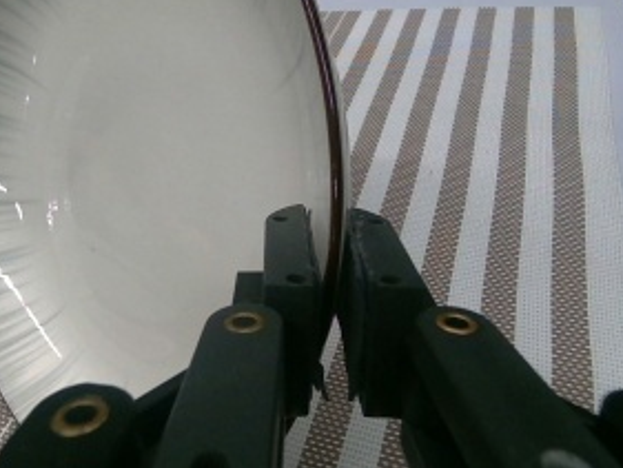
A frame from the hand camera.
<question>Tell me how much more distant the plate @ (149, 171) is than the surface at (236, 63). Answer in inches. Leave out the unit.</question>
<answer>1.4</answer>
<question>Work out how far the surface at (145, 309) is from the plate @ (149, 171). Answer in inches. Leave out the unit.</question>
<answer>1.8</answer>
<question>how much further is the surface at (9, 49) than the surface at (444, 355) from the cam
Answer in inches. Leave out the unit.</question>
<answer>4.0</answer>
<question>Which one is more distant from the lens: the surface at (617, 194) or the surface at (145, 309)?</question>
<answer>surface at (617, 194)</answer>
<question>Check whether the distance from the camera to the surface at (584, 382) is below 10 in. (yes/no)</question>
<answer>Yes.</answer>
<question>For this image, determine the depth of the surface at (80, 43). Answer in inches. Leave out the unit.</question>
<answer>6.4</answer>
<question>Can you estimate how far the surface at (80, 43) is from the surface at (584, 382)? Answer in inches. Leave out the unit.</question>
<answer>7.7</answer>
<question>Find the real distance, not the image one, between the surface at (444, 355) and the surface at (617, 194). Answer in inches. Leave out the unit.</question>
<answer>6.9</answer>
